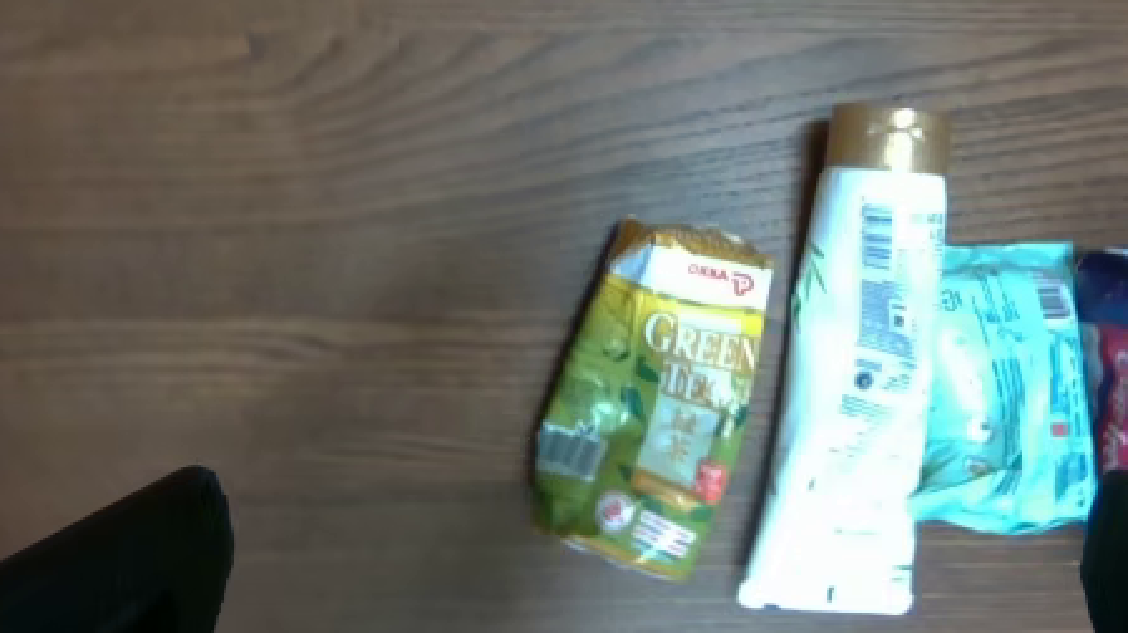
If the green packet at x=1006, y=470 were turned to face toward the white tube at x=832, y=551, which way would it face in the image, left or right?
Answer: left
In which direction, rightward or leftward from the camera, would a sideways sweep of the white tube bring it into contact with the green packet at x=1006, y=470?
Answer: rightward
